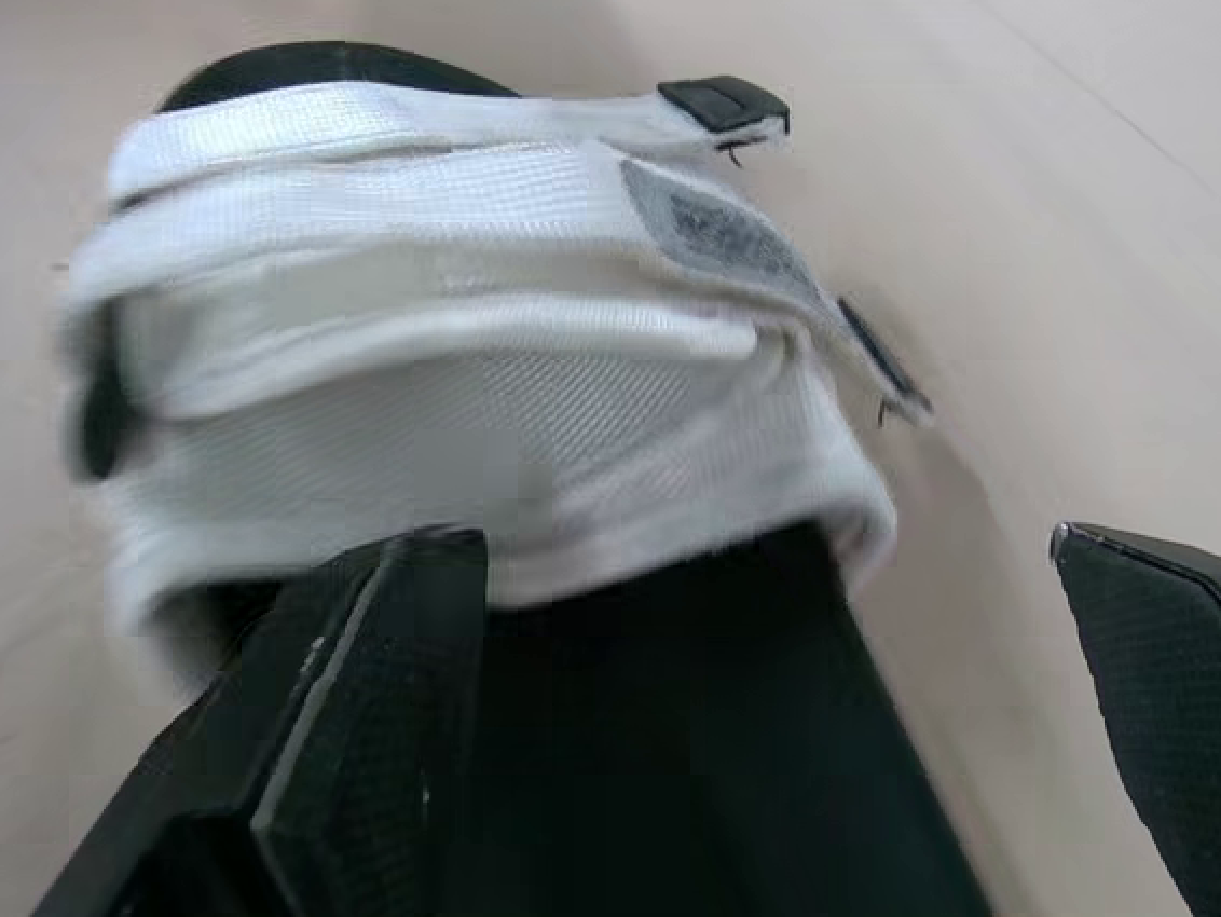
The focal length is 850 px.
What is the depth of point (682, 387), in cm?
10.9
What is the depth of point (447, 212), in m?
0.098
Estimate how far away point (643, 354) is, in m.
0.105
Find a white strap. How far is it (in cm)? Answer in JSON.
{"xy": [324, 119], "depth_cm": 10.9}
